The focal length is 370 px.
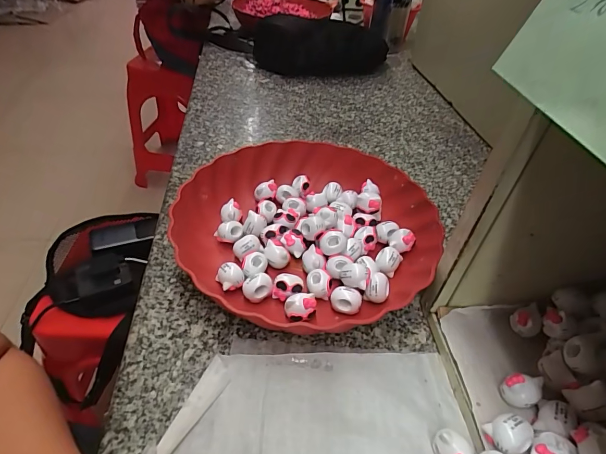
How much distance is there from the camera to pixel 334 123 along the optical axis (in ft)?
1.922

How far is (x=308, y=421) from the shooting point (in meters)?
0.252

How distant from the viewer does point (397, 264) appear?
0.348 meters

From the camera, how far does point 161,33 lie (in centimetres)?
127.3

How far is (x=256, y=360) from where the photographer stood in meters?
0.281

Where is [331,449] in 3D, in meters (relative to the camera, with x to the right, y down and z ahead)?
(0.018, 0.143, 0.239)

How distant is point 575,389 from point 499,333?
0.060 meters

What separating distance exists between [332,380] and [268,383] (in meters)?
0.047

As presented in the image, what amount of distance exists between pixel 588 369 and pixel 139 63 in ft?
5.426

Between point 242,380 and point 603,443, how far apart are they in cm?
22.0

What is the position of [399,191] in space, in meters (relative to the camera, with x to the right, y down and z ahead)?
(0.105, -0.038, 0.405)

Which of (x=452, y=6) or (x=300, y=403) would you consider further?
(x=452, y=6)

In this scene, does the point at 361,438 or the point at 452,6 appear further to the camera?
the point at 452,6

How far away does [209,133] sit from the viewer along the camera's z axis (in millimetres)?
542

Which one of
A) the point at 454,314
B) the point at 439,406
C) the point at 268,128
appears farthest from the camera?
the point at 268,128

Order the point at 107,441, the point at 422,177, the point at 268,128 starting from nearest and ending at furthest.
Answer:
the point at 107,441 → the point at 422,177 → the point at 268,128

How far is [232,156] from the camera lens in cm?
41.2

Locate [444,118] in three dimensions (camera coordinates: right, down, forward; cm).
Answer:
(23.5, -18.1, 61.9)

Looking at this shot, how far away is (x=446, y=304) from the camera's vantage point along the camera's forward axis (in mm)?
300

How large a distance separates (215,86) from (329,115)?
0.225 meters

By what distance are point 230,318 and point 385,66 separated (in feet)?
2.212

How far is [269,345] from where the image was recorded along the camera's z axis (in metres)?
0.294

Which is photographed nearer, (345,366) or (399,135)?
(345,366)
